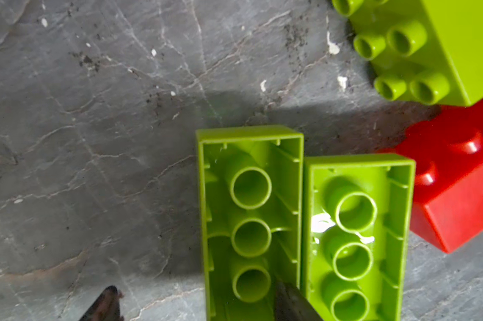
If the gripper pulled the green brick @ (357, 193) sideways toward itself, which way would the green brick @ (357, 193) slide, right or left, from the camera's view?
Options: right | left

left

To set a cup down right next to the green brick @ (357, 193), which side of the image should it go on, right or left?
Options: right | left

right

